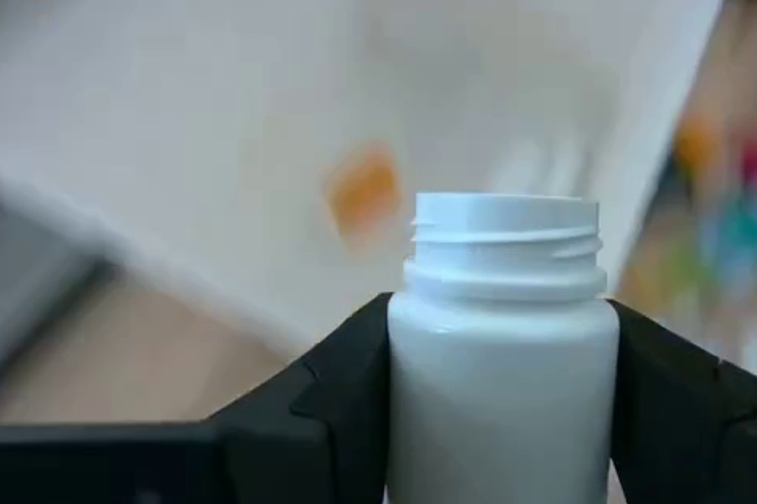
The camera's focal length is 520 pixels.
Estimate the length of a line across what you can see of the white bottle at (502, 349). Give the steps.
Real span: about 3.7 cm
Opposite edges: (390, 349), (617, 351)
Span in pixels = sqrt((617 - 390)^2 + (351 - 349)^2) = 227 px
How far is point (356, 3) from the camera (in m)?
0.481
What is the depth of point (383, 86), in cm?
46.7
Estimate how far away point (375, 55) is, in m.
0.479
